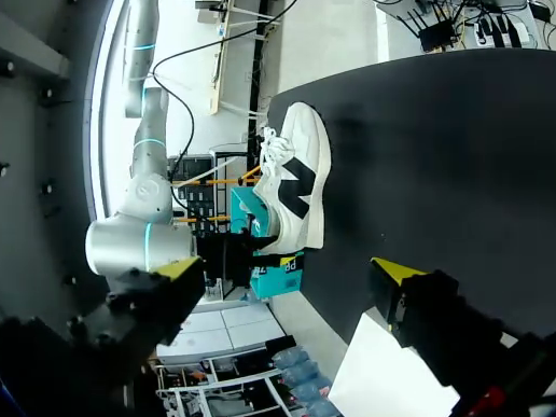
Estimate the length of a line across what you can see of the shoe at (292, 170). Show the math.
True size ~ 28.1 cm
Endpoints: (285, 253), (299, 102)
Size in the image = sqrt((299 - 285)**2 + (253 - 102)**2) = 152 px
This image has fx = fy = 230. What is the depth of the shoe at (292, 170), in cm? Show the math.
Depth = focal length * true size / size in the image = 230 * 28.1 / 152 = 42.5 cm
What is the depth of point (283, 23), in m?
2.543
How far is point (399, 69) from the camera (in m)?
0.354
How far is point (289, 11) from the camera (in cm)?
238.2
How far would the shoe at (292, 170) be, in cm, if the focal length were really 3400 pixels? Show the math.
Depth = focal length * true size / size in the image = 3400 * 28.1 / 152 = 628.6 cm
